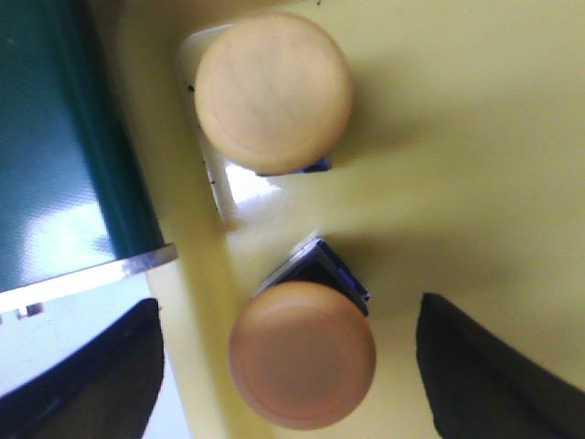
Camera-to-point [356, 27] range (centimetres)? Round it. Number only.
18
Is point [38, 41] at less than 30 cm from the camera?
Yes.
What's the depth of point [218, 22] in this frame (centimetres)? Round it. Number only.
18
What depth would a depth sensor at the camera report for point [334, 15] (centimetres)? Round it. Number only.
18
